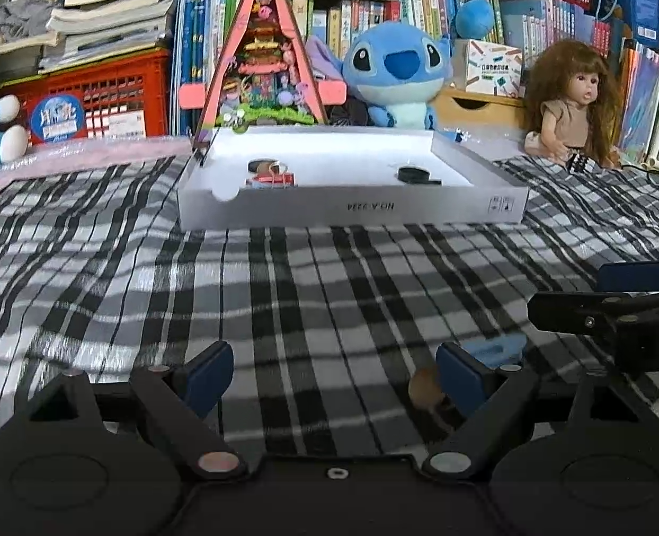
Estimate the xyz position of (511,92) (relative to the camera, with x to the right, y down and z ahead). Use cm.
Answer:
(33.3, -31.9, 61.8)

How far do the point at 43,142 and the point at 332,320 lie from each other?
0.591 meters

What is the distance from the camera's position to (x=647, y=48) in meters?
0.541

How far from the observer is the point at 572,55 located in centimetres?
48.7

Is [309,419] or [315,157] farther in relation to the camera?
[315,157]

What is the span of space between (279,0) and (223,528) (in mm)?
504

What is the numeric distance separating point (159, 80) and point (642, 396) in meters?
0.635

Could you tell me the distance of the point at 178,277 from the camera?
0.231m

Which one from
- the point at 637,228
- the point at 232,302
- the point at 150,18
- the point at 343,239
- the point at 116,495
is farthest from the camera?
the point at 150,18

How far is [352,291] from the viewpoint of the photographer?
0.778ft

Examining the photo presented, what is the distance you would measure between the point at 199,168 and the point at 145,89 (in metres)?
0.242

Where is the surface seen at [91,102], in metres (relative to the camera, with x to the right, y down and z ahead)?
(-0.366, -0.248, 0.486)

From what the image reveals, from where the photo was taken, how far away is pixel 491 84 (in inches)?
23.92

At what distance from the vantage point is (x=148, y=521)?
4.4 centimetres

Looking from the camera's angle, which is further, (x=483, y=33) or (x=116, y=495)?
(x=483, y=33)

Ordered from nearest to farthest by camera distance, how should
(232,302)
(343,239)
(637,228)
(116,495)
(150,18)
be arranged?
(116,495) < (232,302) < (343,239) < (637,228) < (150,18)

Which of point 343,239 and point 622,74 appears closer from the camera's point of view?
point 343,239

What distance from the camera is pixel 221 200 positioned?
0.918 feet

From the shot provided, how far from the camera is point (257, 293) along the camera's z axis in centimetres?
22.7

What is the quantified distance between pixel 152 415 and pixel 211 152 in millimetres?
407

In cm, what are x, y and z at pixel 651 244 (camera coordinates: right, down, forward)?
(33.4, -2.0, 31.0)

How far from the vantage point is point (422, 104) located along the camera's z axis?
1.684ft

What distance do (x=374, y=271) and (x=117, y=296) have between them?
0.163 meters
